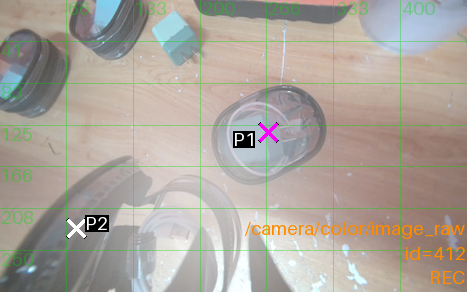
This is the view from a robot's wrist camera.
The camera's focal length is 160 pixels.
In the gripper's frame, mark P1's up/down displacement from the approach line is 3 cm up.
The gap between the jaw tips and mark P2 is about 7 cm.
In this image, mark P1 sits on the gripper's right.
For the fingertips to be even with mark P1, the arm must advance 8 cm.
